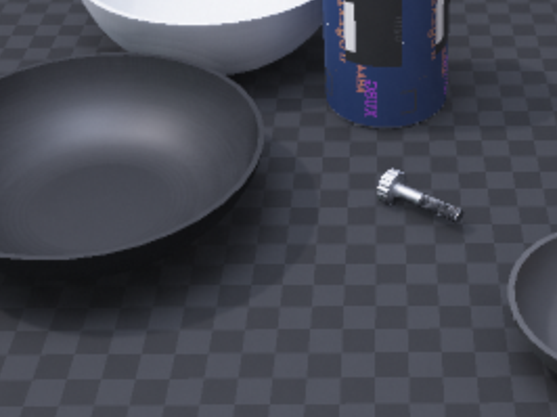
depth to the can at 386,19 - 24.2 inches
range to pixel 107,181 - 25.0 inches
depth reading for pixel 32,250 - 23.3 inches
